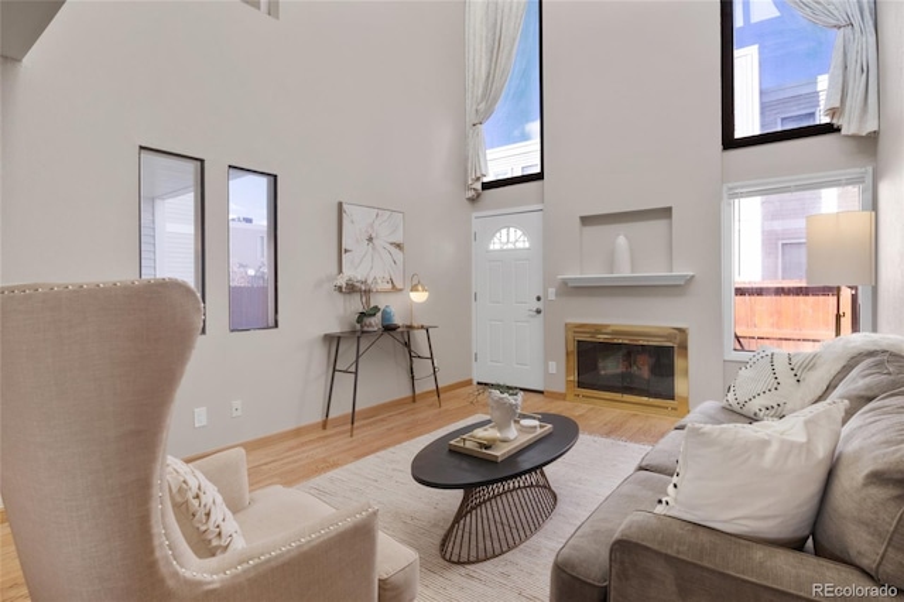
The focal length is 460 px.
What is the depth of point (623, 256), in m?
4.48
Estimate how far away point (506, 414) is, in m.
2.29
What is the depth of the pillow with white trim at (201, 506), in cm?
99.3
